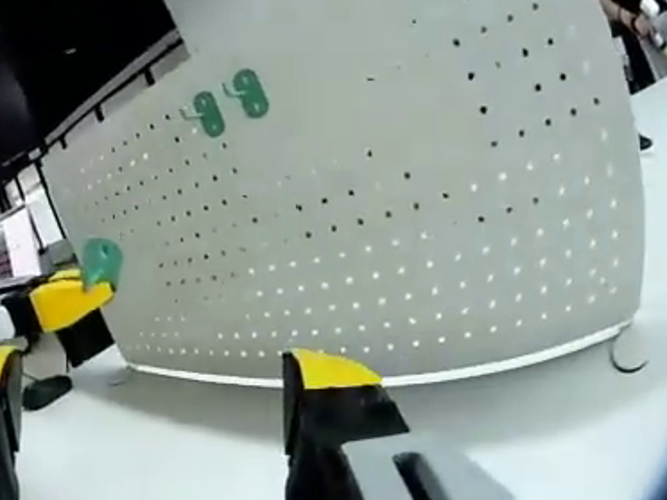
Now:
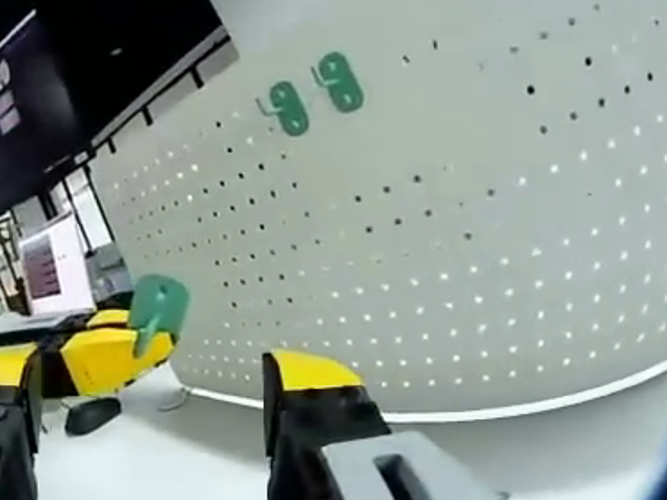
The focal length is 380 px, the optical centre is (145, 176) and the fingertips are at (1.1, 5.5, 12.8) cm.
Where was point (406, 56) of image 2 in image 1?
[310, 65]
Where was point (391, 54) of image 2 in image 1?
[299, 66]
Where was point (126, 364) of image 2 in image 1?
[78, 301]
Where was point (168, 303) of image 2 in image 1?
[109, 261]
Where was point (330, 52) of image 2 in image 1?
[244, 68]
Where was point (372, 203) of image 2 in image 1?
[299, 186]
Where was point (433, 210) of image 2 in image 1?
[355, 190]
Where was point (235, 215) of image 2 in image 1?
[177, 201]
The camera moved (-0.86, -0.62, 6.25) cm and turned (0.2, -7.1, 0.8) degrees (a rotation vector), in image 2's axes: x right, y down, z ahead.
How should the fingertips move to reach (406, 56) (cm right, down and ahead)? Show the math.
In image 1: (310, 65)
Lens distortion: too large to triangulate
Depth by eye: about 20.0 cm
Right of the camera: about 17.3 cm
Down from the camera: about -8.0 cm
From the fingertips = (right, down, depth) - fingertips = (17.3, -8.0, 20.0) - (1.1, 5.5, 12.8) = (16.2, -13.5, 7.2) cm
Between the fingers? no
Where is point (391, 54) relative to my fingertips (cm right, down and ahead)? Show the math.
In image 1: (299, 66)
Lens distortion: too large to triangulate
Depth by eye: about 20.8 cm
Right of the camera: about 16.6 cm
Down from the camera: about -8.2 cm
From the fingertips = (right, down, depth) - fingertips = (16.6, -8.2, 20.8) - (1.1, 5.5, 12.8) = (15.5, -13.7, 8.0) cm
Between the fingers? no
